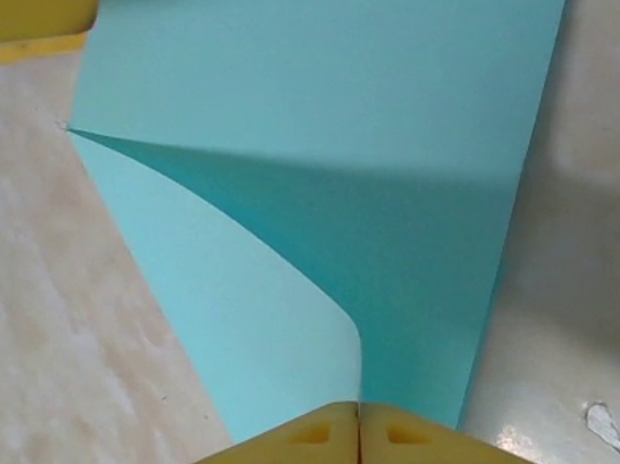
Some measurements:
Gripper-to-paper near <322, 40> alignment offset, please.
0.007m left, 0.044m up
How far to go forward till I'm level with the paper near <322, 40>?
0.075m
